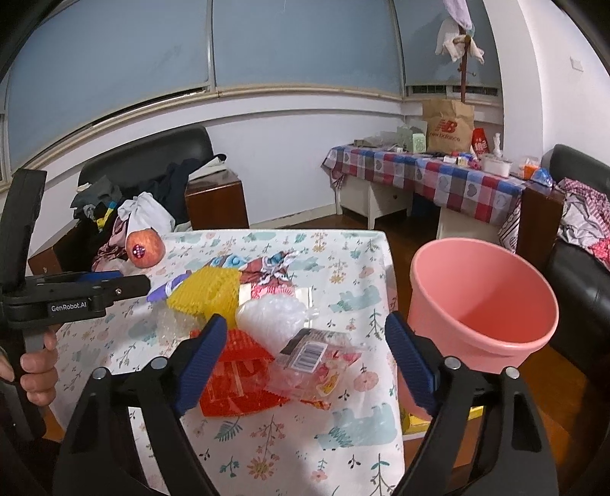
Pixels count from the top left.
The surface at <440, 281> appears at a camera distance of 327 millimetres.
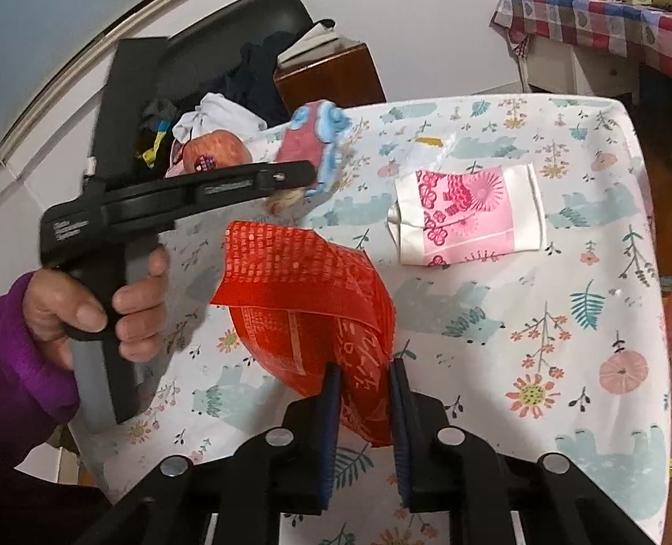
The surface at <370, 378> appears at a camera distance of 111 millimetres.
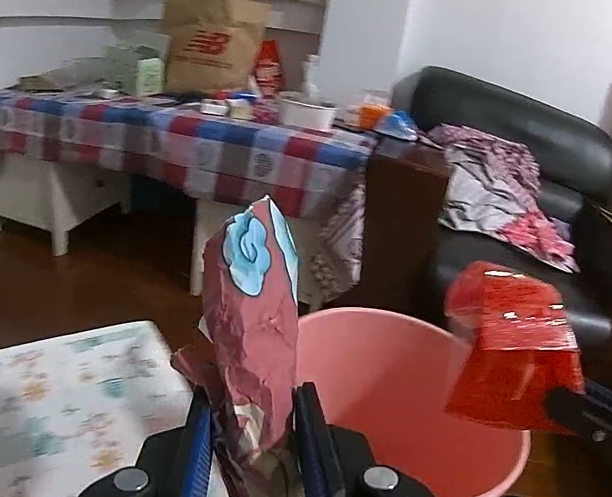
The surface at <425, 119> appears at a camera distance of 1341 millimetres.
